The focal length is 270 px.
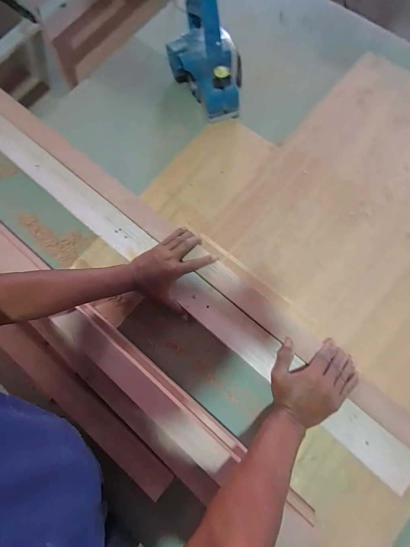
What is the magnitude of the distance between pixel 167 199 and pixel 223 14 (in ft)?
1.63

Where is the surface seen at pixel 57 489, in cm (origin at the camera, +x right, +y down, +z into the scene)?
(-15.8, 23.0, 26.5)

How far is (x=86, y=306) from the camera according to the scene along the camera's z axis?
1.753 ft

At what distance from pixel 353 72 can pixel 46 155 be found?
786 millimetres

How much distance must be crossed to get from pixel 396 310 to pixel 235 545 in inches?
19.40

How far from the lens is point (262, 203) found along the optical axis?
0.62m

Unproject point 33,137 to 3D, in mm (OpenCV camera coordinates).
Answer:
(-425, -329, 656)

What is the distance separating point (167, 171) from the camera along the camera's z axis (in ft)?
2.14

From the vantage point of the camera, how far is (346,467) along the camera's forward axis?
0.47 metres

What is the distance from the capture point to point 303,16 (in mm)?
779

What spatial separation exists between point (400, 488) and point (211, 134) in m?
0.79

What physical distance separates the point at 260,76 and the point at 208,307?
0.64m

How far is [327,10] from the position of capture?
782 millimetres

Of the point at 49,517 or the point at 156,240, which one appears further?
the point at 156,240

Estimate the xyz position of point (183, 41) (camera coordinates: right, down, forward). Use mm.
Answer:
(-56, -548, 678)

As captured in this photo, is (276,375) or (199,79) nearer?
(276,375)

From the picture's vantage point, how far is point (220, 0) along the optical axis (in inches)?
28.25

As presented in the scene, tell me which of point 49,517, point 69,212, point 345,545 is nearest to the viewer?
point 49,517

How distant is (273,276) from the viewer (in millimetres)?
584

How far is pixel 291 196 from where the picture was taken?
0.63m

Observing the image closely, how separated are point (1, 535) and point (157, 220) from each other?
52.8 centimetres

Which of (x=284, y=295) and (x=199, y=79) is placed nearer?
(x=284, y=295)

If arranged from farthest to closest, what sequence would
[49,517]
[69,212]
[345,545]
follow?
[69,212] → [345,545] → [49,517]
